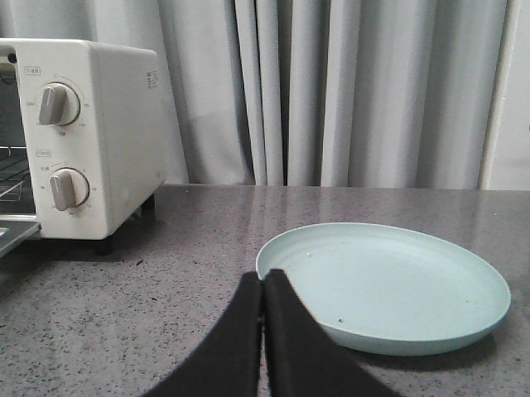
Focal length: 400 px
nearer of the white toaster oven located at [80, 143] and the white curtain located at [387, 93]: the white toaster oven
